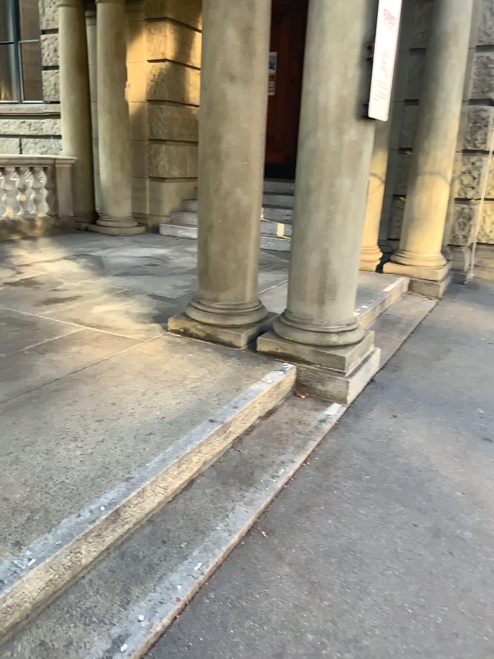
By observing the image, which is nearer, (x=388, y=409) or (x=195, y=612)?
(x=195, y=612)

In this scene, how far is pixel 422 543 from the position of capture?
2.10 m

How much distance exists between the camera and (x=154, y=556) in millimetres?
1875

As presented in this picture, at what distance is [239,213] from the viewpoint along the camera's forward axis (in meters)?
3.40

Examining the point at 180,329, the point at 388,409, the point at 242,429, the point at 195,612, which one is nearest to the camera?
the point at 195,612

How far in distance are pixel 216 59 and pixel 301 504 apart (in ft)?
8.01

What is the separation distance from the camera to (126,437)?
2316 mm

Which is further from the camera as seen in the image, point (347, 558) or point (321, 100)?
point (321, 100)

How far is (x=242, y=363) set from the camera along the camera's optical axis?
321cm

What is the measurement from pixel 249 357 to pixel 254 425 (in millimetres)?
587

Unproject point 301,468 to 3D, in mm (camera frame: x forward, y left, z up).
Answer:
(2508, -252, -670)

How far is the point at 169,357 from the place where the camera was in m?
3.20

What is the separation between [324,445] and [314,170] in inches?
59.1

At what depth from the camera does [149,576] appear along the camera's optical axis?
70.5 inches

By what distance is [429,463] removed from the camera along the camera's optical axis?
2631mm

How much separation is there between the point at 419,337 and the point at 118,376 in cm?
249

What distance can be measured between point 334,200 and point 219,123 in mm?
836

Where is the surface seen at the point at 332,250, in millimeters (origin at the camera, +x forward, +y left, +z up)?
(3146, -494, 417)

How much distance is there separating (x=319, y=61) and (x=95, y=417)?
2.14 metres

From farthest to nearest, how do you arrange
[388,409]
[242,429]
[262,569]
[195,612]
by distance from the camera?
[388,409] → [242,429] → [262,569] → [195,612]

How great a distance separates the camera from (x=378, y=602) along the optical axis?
181cm

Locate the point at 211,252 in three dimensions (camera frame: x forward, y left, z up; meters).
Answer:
(3.48, 0.22, 0.44)

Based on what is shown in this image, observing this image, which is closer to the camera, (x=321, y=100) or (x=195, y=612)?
(x=195, y=612)
